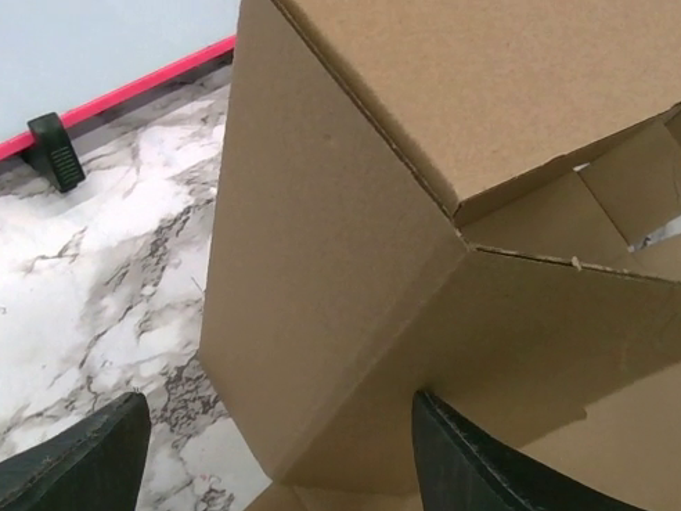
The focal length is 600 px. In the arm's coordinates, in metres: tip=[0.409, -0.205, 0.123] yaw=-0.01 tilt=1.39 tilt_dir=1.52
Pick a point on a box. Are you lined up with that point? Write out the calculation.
Box: at (425, 267)
Going straight down, the gripper lands at: (233, 506)
Error right in the picture ≈ 0.014 m
Error up in the picture ≈ 0.000 m
Picture right, in the arm's axes = (cos(yaw), sin(yaw)) = (cos(-0.01), sin(-0.01)) = (1.000, -0.010)
Picture up, in the arm's axes = (-sin(yaw), cos(yaw)) = (0.010, 1.000)
Move = error right * picture right + error up * picture up = 0.014 * (1.000, -0.010) + 0.000 * (0.010, 1.000) = (0.014, 0.000) m
New position = tip + move = (0.409, -0.205) + (0.014, 0.000) = (0.423, -0.205) m
Length of the move = sqrt(0.014^2 + 0.000^2) = 0.014 m
Lined up (within 0.02 m)? 0.014 < 0.02, so yes
